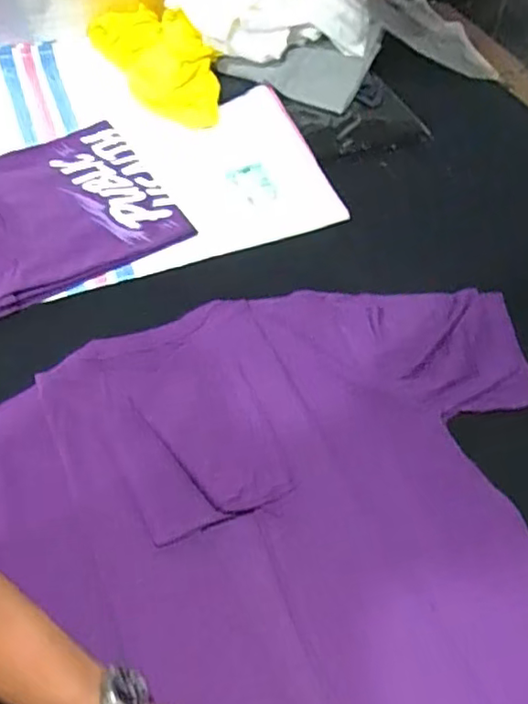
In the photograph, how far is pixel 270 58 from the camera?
0.963m

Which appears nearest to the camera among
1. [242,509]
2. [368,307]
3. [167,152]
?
[242,509]

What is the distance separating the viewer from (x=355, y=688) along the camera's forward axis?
0.565 m

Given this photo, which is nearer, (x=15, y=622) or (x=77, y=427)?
(x=15, y=622)

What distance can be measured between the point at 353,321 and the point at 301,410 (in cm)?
14.7

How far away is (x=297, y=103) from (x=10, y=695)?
35.18 inches

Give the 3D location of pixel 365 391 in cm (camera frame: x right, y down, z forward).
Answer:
(11.9, 4.7, 71.2)

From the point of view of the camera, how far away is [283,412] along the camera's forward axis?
0.689 metres

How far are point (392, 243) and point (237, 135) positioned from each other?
299 mm

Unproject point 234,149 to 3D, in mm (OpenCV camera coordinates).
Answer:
(-44, -305, 916)

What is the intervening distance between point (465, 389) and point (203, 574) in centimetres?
37.0

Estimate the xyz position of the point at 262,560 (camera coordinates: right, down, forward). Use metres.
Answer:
(-0.002, 0.212, 0.618)

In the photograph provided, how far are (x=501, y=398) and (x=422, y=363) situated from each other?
99 mm

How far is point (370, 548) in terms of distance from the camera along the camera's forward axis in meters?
0.622

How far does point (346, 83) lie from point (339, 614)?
2.611 ft

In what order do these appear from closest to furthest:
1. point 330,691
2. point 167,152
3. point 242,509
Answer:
point 330,691 → point 242,509 → point 167,152

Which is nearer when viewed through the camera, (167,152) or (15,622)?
(15,622)

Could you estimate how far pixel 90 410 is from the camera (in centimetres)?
68.4

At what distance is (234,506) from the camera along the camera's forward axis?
635 millimetres

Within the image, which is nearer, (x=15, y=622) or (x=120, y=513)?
(x=15, y=622)

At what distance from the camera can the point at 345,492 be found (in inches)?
25.36

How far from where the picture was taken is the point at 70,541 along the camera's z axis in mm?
624

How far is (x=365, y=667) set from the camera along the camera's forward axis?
573 millimetres
